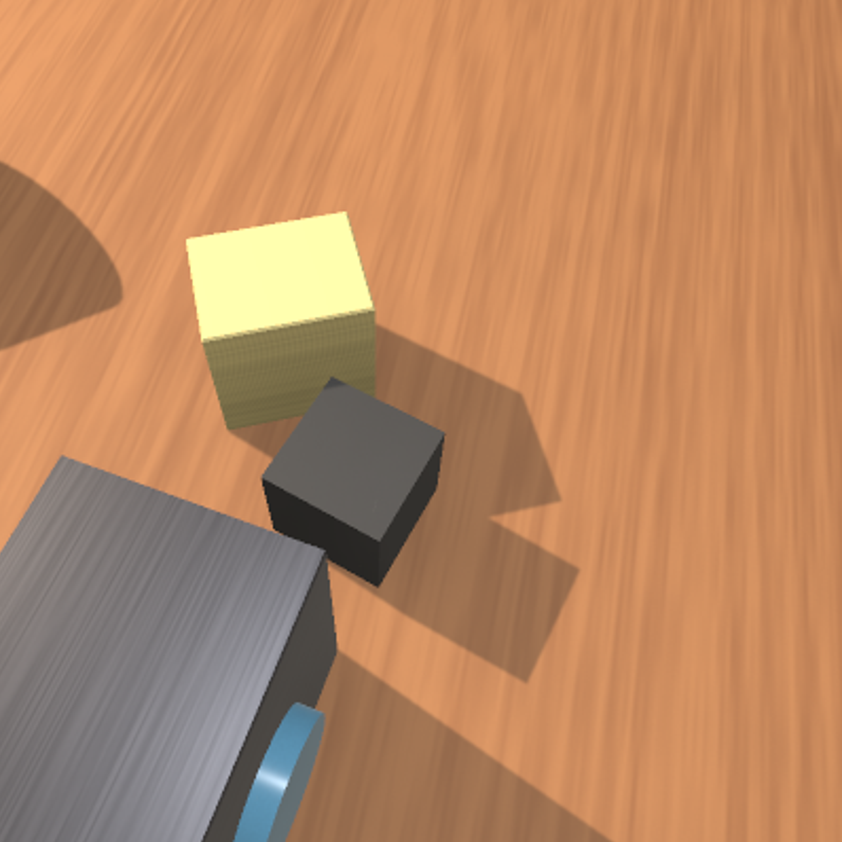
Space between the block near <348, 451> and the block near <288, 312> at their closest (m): 0.009
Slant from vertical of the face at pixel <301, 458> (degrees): 90
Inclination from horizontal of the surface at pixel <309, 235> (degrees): 0
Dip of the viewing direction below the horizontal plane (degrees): 61
